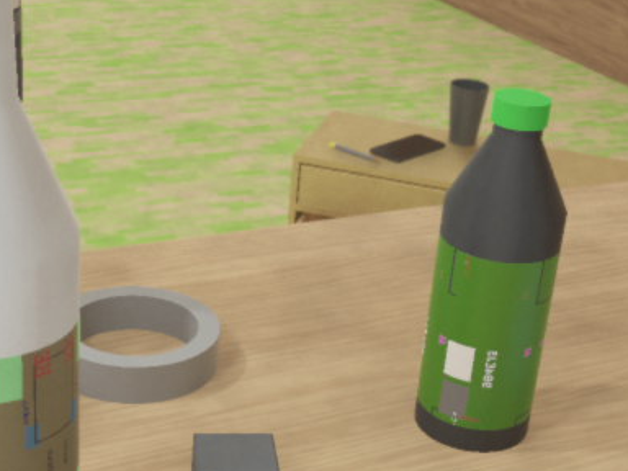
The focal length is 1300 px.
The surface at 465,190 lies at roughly 677 mm from the camera.
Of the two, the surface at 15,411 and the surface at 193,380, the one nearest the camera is the surface at 15,411.
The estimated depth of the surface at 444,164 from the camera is 2411 mm.
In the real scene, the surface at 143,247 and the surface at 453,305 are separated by 308 mm, point to point.
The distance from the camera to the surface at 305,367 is 790 mm.
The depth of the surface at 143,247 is 928 mm.
